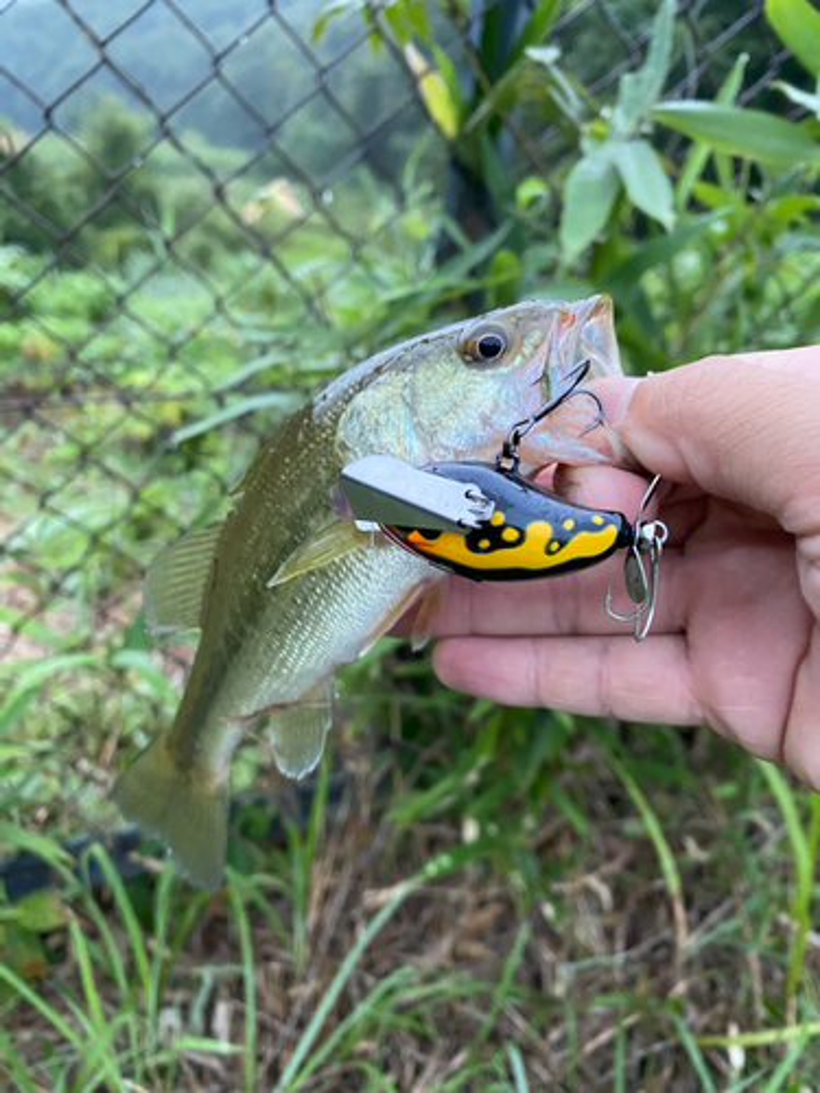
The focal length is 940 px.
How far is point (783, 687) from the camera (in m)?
0.241
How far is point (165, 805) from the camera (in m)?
0.268
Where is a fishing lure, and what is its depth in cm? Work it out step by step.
Pixel: (506, 521)
Endpoints: (344, 482), (659, 560)
Span in the image = sqrt((659 - 344)^2 + (560 - 482)^2) = 325 px
Physical span: about 6.6 cm
Distance = focal length * physical span / span in the image = 940 * 6.6 / 325 = 19.1 cm
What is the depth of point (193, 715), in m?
0.258
